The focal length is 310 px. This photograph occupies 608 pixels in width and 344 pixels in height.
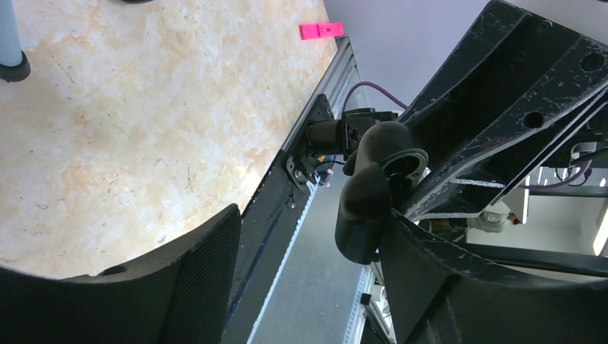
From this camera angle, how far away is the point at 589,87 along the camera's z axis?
13.4cm

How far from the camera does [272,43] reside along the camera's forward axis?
47.2cm

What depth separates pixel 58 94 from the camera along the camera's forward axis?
0.23 m

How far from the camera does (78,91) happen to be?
0.24m

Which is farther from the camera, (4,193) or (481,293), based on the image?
(4,193)

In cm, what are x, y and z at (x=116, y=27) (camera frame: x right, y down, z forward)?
(-16.8, -12.6, 26.7)

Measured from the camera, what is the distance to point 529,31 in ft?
0.52

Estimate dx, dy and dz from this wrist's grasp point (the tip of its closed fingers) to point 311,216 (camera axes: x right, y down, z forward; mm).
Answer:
(5, 63, 425)

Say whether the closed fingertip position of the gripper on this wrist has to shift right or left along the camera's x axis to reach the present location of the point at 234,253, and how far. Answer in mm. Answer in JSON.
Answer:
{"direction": "left", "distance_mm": 33}

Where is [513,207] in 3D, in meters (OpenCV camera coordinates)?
(0.683, 0.119, 1.028)

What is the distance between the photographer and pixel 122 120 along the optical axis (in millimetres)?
273

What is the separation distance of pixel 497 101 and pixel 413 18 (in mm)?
567

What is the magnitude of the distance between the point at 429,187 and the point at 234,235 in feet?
0.30

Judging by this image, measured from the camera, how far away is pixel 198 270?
91mm

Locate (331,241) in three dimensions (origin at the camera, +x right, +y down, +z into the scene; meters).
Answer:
(0.047, 0.145, 0.651)

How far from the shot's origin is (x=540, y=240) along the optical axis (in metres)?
3.79

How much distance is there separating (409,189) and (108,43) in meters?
0.28

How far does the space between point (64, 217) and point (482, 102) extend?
30.1cm

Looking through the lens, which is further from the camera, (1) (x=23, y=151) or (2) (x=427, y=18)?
(2) (x=427, y=18)

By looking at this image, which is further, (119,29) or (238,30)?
(238,30)

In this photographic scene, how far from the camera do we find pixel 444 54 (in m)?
0.68

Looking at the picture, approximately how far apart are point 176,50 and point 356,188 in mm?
287

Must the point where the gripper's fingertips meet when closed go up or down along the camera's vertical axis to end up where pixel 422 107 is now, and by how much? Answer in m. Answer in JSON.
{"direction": "up", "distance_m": 0.053}

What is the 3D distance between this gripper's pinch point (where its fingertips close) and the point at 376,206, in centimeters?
4.1

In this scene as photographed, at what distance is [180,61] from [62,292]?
1.077ft

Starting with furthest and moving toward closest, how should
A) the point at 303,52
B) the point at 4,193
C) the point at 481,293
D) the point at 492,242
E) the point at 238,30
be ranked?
the point at 492,242 > the point at 303,52 > the point at 238,30 > the point at 4,193 > the point at 481,293

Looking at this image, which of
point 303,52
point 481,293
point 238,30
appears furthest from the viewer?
point 303,52
